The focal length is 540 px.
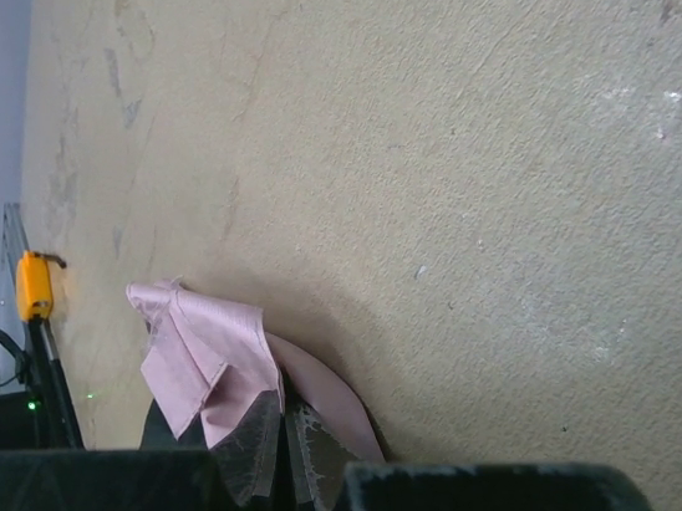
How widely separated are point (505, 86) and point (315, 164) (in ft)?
0.197

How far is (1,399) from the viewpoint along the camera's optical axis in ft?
1.361

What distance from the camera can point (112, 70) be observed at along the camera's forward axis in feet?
0.957

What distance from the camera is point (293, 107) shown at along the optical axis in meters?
0.158

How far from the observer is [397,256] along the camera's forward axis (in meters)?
0.127

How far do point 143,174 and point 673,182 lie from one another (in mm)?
229

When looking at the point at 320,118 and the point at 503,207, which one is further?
the point at 320,118

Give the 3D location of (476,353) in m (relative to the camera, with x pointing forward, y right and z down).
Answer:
(0.111, 0.027, 0.020)

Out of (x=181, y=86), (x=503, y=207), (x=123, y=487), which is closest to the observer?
(x=123, y=487)

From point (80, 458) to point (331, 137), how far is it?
121 mm

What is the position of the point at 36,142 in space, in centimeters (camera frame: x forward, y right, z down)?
(49.0, -29.1, -10.8)

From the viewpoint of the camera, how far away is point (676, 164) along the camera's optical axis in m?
0.083

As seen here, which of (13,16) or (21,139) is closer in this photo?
(13,16)

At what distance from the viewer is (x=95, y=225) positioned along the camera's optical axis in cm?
33.1

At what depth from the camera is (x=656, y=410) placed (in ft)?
0.280

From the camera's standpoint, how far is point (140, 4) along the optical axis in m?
0.255

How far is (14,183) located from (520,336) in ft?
2.140

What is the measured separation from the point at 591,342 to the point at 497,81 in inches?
1.99

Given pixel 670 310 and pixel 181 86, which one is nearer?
pixel 670 310

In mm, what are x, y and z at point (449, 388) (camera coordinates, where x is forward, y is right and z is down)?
(116, 23, 28)

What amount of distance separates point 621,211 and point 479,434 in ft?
0.166

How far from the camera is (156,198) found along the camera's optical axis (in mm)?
245

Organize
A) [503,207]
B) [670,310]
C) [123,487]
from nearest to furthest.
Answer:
[123,487] < [670,310] < [503,207]
